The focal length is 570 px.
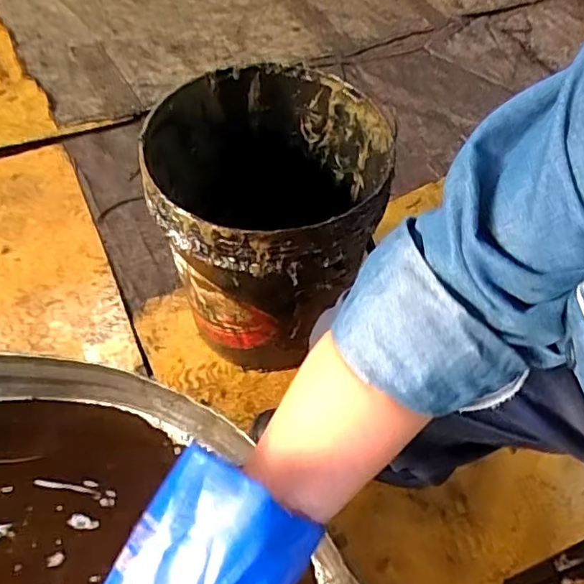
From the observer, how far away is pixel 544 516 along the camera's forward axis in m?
0.77

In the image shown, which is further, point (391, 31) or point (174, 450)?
point (391, 31)

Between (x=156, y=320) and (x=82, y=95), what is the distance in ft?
1.57

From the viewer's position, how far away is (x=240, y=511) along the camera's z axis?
27.6 centimetres

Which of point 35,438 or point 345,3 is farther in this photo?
point 345,3

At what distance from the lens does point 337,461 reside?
1.034 ft

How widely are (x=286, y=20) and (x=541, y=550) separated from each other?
1.05m

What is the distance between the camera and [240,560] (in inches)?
10.87

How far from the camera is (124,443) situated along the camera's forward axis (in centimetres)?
50.4

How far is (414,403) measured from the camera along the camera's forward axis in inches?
12.79

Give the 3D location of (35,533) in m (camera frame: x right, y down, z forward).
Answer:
(-0.194, 0.183, 0.465)

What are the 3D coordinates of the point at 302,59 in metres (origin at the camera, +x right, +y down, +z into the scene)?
(0.022, -0.469, 1.130)

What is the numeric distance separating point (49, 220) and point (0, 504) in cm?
60.2

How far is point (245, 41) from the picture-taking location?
1.11m

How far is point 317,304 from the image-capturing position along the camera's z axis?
2.349 feet

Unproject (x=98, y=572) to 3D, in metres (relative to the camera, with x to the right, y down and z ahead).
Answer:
(-0.142, 0.207, 0.452)

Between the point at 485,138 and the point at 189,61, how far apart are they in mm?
918

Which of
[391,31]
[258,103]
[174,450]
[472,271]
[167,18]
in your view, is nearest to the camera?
[472,271]

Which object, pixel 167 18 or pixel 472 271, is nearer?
pixel 472 271

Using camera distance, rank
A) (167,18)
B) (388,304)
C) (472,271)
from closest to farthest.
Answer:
1. (472,271)
2. (388,304)
3. (167,18)

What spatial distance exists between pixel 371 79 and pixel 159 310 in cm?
64.8

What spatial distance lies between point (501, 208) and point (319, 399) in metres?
0.14

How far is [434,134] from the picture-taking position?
1123 mm
